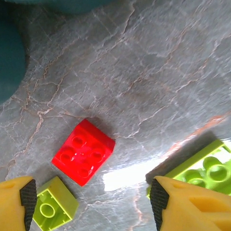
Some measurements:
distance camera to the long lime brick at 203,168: 5in
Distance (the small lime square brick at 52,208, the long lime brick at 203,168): 5in
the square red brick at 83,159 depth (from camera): 5in
